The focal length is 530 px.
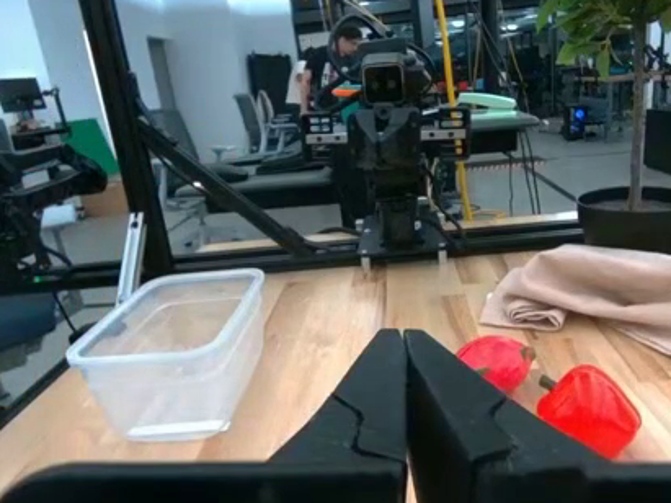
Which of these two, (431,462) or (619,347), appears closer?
(431,462)

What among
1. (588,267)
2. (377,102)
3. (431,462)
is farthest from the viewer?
(377,102)

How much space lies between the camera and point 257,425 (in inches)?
16.68

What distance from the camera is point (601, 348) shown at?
46.4 centimetres

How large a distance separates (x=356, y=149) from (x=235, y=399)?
28.5 cm

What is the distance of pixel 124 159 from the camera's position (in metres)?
0.73

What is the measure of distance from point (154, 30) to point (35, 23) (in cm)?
101.0

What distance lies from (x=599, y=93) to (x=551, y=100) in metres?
0.41

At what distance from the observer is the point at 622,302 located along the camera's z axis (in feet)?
1.63

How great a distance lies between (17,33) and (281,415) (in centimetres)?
475.6

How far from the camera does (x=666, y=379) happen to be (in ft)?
1.34

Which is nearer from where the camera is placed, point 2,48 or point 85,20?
point 85,20

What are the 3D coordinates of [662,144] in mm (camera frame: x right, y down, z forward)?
(2453, -803, 3862)

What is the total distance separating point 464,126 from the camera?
563 mm

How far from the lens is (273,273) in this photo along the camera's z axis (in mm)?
779

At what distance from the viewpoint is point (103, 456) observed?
1.347 ft

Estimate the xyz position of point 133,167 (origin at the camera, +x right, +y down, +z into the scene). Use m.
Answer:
(-0.275, -0.114, 0.737)

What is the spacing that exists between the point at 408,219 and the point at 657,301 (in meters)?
0.34

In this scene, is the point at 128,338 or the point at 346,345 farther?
the point at 346,345

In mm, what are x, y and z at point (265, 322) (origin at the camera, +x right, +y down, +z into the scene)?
(-80, 82, 617)

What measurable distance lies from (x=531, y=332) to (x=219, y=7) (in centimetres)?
422.6

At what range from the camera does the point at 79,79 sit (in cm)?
446.6

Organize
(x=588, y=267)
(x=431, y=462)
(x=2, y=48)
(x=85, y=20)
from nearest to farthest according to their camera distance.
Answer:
1. (x=431, y=462)
2. (x=588, y=267)
3. (x=85, y=20)
4. (x=2, y=48)
